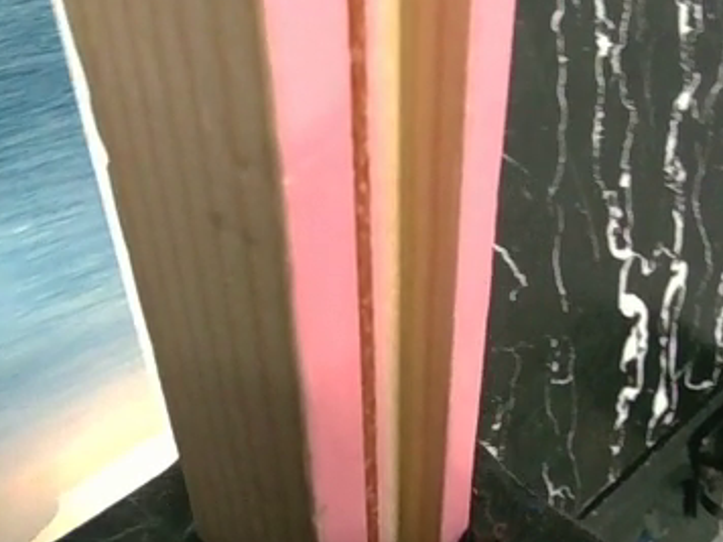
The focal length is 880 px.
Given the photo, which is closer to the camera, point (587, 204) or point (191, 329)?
point (191, 329)

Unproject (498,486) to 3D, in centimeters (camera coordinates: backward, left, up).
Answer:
(-10.4, -1.6, -2.6)

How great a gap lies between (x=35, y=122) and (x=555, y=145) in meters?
0.22

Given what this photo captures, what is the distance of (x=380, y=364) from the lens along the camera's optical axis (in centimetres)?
8.0

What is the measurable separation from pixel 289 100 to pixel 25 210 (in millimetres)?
178

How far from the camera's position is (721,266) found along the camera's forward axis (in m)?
0.51

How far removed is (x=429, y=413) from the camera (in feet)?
0.28

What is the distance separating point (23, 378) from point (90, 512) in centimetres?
4.9

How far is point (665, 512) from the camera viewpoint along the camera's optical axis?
1.801 feet

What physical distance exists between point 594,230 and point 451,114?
1.155ft

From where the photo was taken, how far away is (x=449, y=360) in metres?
0.08

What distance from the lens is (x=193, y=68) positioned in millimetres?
59

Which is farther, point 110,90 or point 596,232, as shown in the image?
point 596,232

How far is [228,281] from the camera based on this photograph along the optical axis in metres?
0.07

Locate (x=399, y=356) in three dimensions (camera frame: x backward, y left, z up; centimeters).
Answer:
(-8.2, -0.4, -0.8)

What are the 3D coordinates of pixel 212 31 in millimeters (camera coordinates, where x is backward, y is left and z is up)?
(-57, 9, 15)

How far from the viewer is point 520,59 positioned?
1.116 ft

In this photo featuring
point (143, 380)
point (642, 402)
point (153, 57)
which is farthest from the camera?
point (642, 402)

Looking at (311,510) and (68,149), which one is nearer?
(311,510)

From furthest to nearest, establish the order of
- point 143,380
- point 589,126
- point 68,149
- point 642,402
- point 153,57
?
point 642,402 → point 589,126 → point 143,380 → point 68,149 → point 153,57

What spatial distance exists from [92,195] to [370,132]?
0.575 feet

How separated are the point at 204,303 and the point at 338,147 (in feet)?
0.06

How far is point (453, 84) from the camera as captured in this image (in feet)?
0.23
